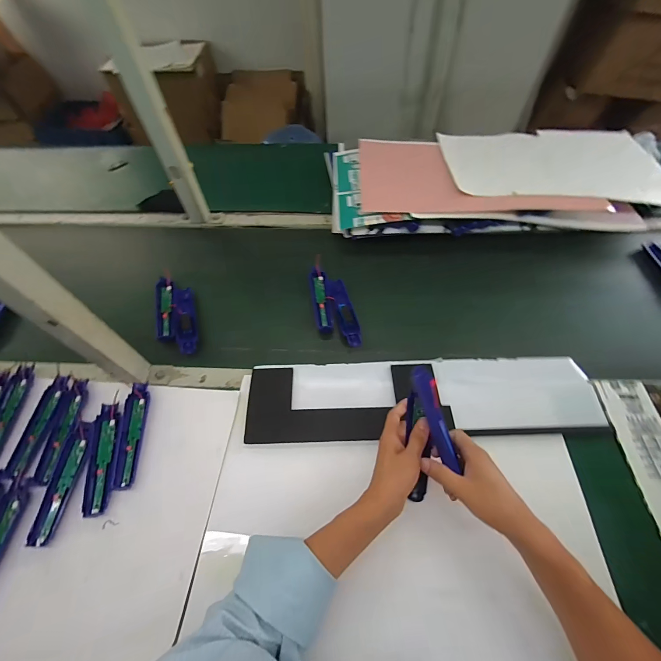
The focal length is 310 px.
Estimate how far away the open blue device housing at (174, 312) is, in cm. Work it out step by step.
Opposite edges: (161, 278), (192, 355)
Physical size ≈ 17.4 cm
Size in pixels = sqrt((192 - 161)^2 + (355 - 278)^2) = 83 px
Depth = focal length * physical size / size in pixels = 310 * 17.4 / 83 = 65.0 cm
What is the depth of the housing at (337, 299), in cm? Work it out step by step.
Opposite edges: (318, 259), (343, 341)
Physical size ≈ 18.2 cm
Size in pixels = sqrt((343 - 318)^2 + (341 - 259)^2) = 86 px
Depth = focal length * physical size / size in pixels = 310 * 18.2 / 86 = 65.6 cm
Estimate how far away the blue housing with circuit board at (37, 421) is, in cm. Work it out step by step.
Opposite edges: (64, 377), (12, 478)
Physical size ≈ 18.8 cm
Size in pixels = sqrt((64 - 12)^2 + (478 - 377)^2) = 114 px
Depth = focal length * physical size / size in pixels = 310 * 18.8 / 114 = 51.1 cm
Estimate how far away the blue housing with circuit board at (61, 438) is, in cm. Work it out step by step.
Opposite edges: (83, 380), (41, 486)
Physical size ≈ 18.8 cm
Size in pixels = sqrt((83 - 41)^2 + (486 - 380)^2) = 114 px
Depth = focal length * physical size / size in pixels = 310 * 18.8 / 114 = 51.1 cm
